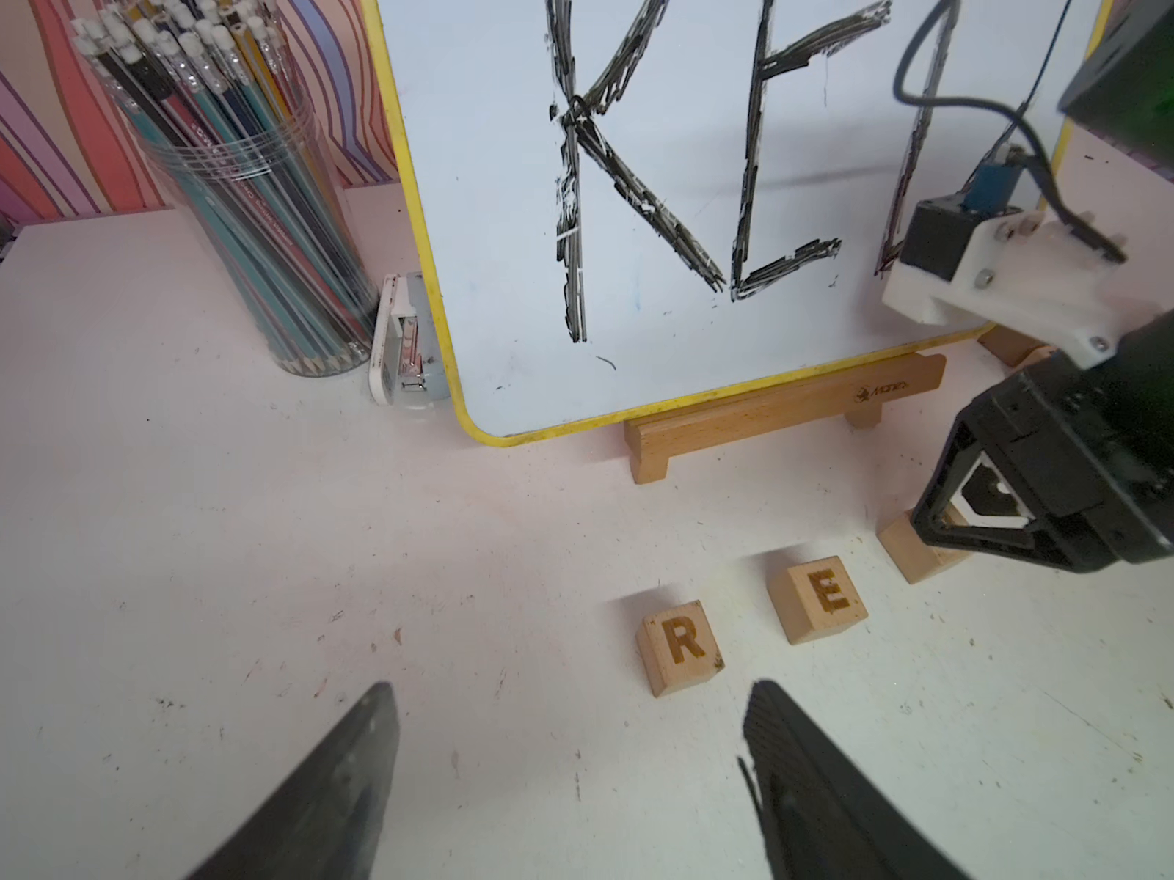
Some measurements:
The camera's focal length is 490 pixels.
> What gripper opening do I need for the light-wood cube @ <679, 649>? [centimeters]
About 3.4 centimeters.
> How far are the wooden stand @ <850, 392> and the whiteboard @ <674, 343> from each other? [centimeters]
About 10.9 centimeters.
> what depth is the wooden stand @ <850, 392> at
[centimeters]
About 27.7 centimeters.
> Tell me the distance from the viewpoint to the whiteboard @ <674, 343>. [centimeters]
About 25.4 centimeters.
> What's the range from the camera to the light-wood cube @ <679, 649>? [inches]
About 8.7 inches.
